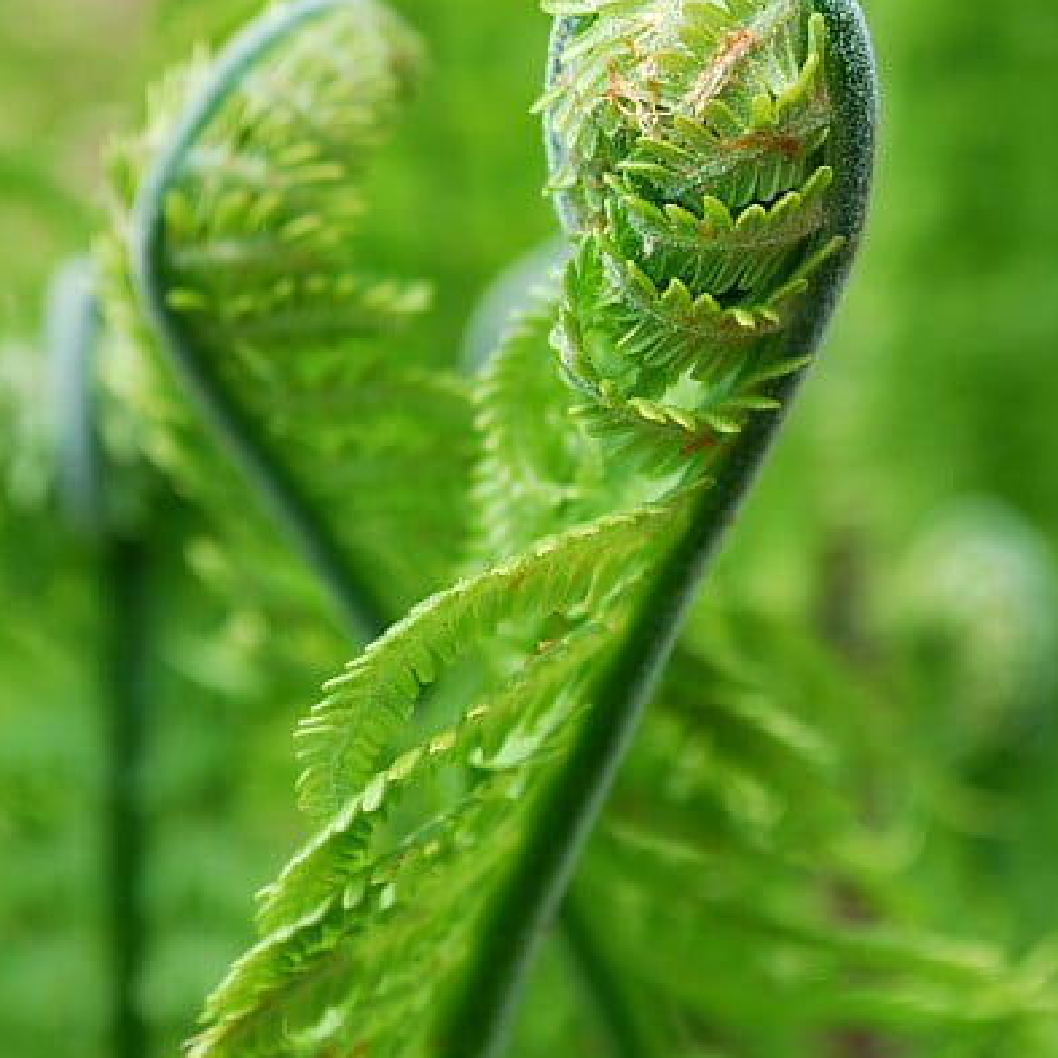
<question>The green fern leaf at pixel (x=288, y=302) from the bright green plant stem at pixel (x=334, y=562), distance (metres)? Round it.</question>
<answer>roughly 0.03 metres</answer>
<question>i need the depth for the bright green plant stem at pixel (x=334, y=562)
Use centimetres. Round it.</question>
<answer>Estimated at 39 centimetres.</answer>
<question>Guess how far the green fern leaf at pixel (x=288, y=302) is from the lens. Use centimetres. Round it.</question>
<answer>The green fern leaf at pixel (x=288, y=302) sits about 38 centimetres away.</answer>
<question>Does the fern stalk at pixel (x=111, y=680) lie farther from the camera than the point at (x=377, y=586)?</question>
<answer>Yes.</answer>
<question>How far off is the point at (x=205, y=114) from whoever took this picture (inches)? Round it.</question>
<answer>The point at (x=205, y=114) sits about 15 inches away.</answer>
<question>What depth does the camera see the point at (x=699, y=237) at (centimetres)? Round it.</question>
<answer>Approximately 33 centimetres.</answer>
